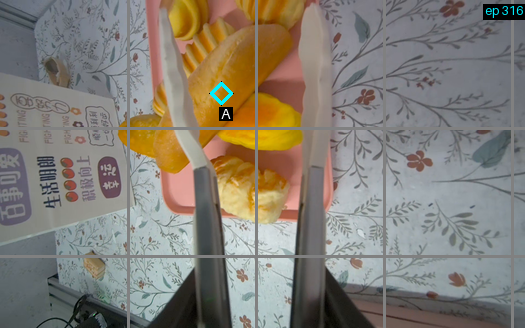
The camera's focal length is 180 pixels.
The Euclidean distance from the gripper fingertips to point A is 5 inches.
